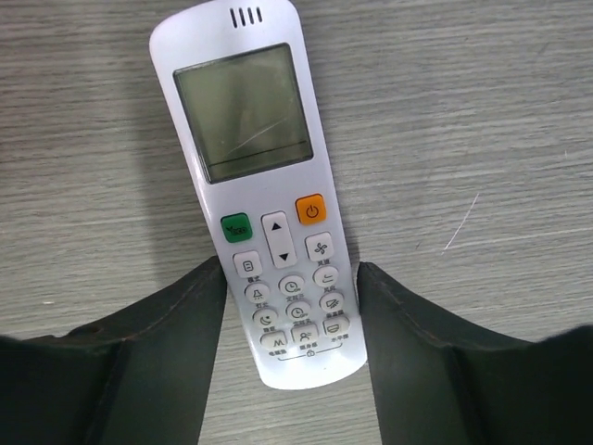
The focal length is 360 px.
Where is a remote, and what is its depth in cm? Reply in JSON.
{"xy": [229, 57], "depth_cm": 10.9}
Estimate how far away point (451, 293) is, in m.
0.170
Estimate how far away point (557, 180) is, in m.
0.156
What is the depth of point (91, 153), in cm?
13.1
